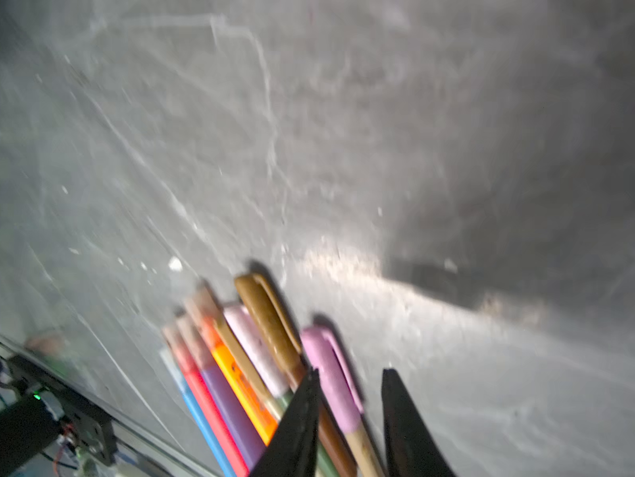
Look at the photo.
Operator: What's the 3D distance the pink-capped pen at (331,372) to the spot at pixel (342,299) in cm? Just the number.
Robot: 3.9
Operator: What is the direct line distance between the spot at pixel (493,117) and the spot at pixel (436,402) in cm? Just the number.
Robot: 12.6
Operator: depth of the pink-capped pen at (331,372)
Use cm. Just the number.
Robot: 14.7
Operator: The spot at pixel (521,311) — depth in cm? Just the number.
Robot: 10.0
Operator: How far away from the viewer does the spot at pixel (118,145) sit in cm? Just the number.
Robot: 18.8
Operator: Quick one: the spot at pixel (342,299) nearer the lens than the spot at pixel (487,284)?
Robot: no
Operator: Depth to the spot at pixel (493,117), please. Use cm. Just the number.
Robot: 8.7
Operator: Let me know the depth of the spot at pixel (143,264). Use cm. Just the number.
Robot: 21.5
